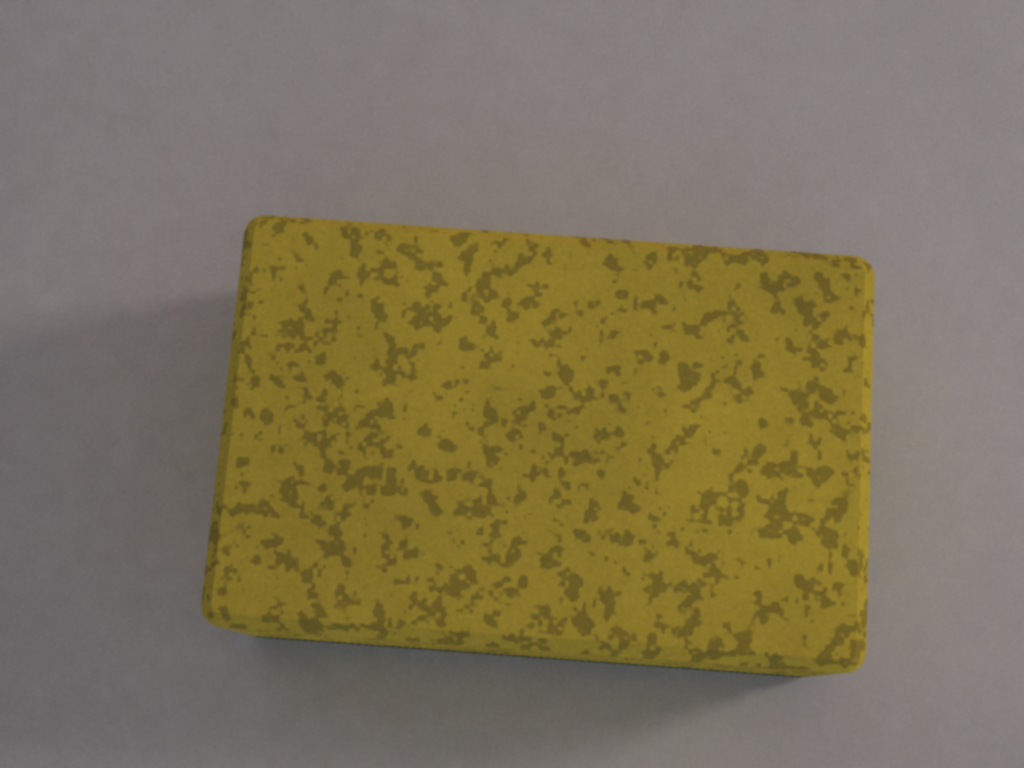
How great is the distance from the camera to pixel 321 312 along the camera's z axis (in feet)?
0.786

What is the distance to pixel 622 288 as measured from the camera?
0.240m

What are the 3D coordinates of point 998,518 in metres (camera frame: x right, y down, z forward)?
(0.089, 0.025, 0.272)

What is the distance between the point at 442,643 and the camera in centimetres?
23.1

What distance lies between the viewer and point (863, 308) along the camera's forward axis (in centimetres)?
24.0

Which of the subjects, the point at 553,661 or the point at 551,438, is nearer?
the point at 551,438

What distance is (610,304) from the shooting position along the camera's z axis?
0.787 feet

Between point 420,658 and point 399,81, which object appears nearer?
point 420,658

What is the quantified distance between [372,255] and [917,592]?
116mm

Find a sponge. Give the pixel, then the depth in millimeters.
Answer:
(546, 448), 235 millimeters

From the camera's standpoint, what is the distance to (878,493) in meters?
0.273

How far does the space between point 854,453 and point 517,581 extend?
57mm

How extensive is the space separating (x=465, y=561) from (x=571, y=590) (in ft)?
0.056

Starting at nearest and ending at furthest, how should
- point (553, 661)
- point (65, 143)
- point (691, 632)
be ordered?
1. point (691, 632)
2. point (553, 661)
3. point (65, 143)

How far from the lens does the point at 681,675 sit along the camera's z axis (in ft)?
0.874

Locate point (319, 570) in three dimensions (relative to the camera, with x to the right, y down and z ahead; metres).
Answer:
(-0.030, 0.029, 0.231)

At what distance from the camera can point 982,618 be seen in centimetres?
26.8
